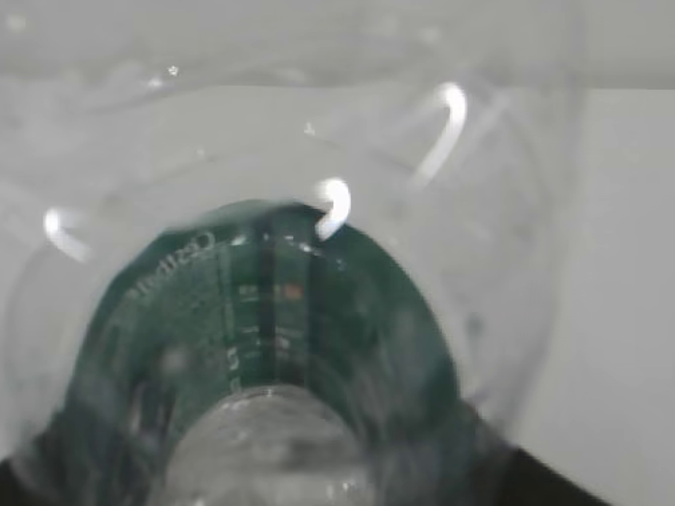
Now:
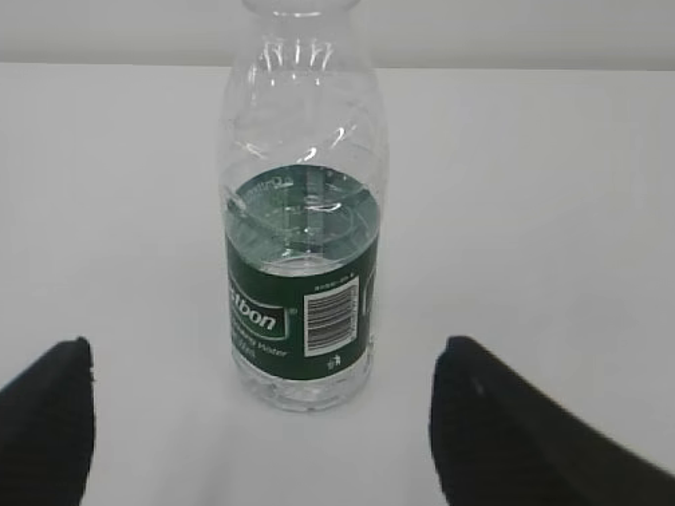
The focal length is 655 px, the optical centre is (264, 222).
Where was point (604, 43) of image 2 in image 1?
[587, 55]
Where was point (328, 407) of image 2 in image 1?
out of view
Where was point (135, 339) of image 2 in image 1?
out of view
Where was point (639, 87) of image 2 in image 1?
[645, 113]
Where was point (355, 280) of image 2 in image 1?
out of view
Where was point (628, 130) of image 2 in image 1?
[652, 174]
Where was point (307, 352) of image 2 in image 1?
out of view
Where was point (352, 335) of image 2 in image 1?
out of view
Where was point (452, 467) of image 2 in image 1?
on the gripper
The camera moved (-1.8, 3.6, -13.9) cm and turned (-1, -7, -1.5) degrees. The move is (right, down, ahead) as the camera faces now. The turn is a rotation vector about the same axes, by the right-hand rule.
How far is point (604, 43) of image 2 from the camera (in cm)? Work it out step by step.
In image 1: (587, 55)
Lens distortion: small
With the camera's turn undone = (587, 55) rotated by (1, 7, 1.5) degrees = (700, 40)
Parallax in x = 700 - 604 = 96 px
Pixels from centre = 700 - 264 = 436 px
Depth = (focal length * move right - pixels from centre * move ahead) / parallax = (655 * (-1.8) - 436 * (-13.9)) / 96 = (-1179 - (-6060.4)) / 96 = 4881.4 / 96 = 50.8 cm
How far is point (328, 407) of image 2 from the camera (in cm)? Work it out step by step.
In image 1: out of view, so can't triangulate
Depth ~ 24.9 cm
